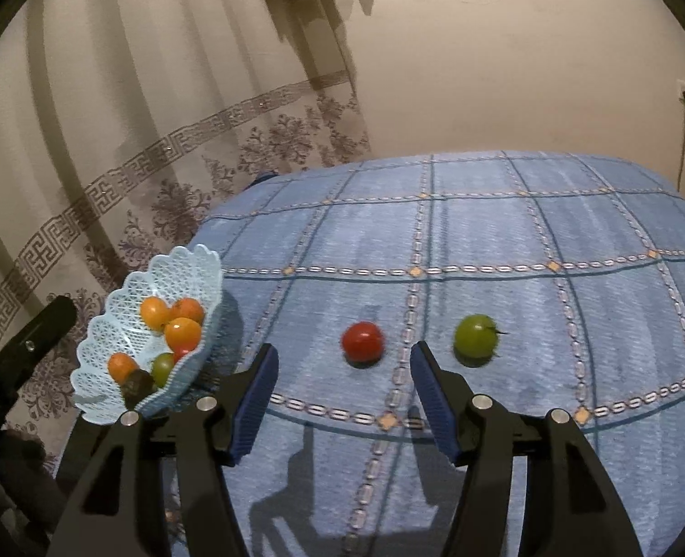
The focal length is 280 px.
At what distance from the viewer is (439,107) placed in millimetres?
831

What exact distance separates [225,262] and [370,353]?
235 millimetres

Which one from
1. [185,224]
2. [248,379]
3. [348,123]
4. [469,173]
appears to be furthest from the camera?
[348,123]

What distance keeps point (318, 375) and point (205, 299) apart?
0.158 m

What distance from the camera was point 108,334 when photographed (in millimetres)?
244

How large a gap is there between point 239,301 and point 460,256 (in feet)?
0.712

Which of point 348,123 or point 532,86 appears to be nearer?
point 532,86

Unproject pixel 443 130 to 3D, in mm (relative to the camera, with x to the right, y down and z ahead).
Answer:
(375, -549, 885)

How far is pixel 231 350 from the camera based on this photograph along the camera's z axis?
226 mm

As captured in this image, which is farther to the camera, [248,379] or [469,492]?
[248,379]

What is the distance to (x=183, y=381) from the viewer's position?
168 millimetres

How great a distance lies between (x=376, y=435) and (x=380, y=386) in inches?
1.33

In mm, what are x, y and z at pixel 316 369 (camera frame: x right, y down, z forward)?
(-19, 65, 194)

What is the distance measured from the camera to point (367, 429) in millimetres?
153

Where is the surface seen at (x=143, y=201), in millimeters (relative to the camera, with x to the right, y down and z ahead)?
(-353, -136, 392)

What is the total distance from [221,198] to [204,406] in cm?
53.0

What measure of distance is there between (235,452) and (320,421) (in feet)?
0.372

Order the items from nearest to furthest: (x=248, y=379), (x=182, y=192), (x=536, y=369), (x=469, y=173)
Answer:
(x=248, y=379) → (x=536, y=369) → (x=469, y=173) → (x=182, y=192)

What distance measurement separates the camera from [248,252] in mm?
332

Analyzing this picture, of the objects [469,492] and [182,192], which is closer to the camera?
[469,492]

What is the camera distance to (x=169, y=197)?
424mm

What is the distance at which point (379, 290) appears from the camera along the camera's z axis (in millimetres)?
234

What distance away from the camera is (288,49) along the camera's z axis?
2.190 feet
